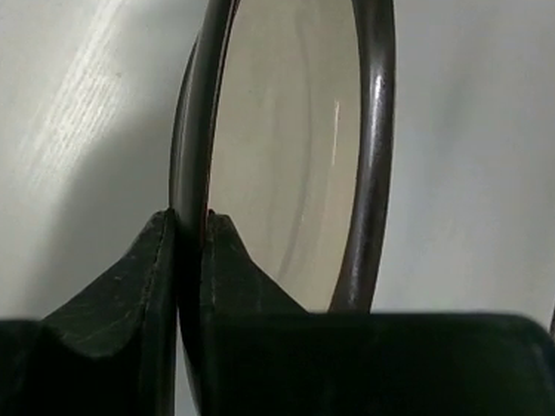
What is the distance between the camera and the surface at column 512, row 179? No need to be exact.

19 inches

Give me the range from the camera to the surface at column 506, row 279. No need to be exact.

19 inches

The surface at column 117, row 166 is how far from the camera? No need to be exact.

14 inches

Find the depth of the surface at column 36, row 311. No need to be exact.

13 inches

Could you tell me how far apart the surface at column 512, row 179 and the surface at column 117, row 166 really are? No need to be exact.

12 inches

